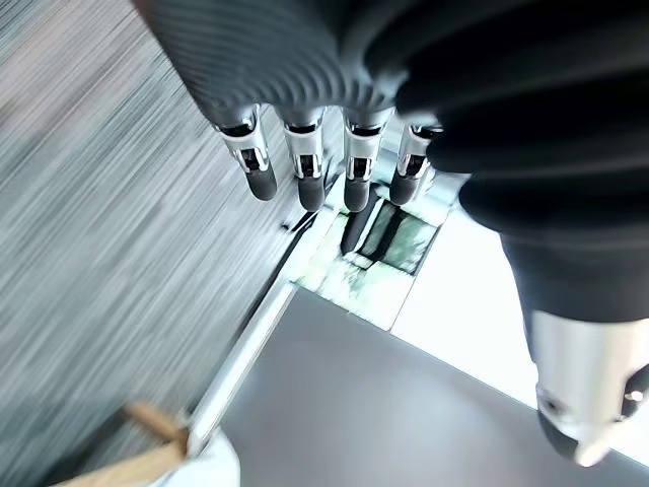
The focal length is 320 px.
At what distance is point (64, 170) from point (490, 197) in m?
0.820

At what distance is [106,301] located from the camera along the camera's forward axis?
92.7 centimetres

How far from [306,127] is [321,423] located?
1.679 m

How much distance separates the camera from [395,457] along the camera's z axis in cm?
147.4

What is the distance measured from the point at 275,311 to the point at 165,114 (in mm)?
1335

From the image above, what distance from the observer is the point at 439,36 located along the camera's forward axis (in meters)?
0.057

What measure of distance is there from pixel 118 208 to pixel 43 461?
2.903 ft

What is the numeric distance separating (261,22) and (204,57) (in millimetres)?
18

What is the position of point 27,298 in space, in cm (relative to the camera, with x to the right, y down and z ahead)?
(-67.5, 8.2, 69.6)

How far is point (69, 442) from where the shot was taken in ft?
3.573

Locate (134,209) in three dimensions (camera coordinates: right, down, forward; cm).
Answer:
(-53.7, -14.1, 85.7)

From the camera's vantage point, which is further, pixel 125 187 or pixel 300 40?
pixel 125 187

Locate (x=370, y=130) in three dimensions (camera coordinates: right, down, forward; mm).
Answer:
(13, -44, 107)

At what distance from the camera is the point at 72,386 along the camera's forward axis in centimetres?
96.3

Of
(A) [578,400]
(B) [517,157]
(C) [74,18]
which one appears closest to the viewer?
(B) [517,157]

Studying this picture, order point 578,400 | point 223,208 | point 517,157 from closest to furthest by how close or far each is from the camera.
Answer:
point 517,157
point 578,400
point 223,208

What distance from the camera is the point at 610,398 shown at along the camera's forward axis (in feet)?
0.296

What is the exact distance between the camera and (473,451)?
1449mm

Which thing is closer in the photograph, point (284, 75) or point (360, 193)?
point (284, 75)

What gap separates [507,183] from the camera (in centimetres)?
6.9

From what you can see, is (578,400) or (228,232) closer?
(578,400)

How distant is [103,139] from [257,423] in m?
1.436

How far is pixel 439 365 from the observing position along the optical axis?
1621mm
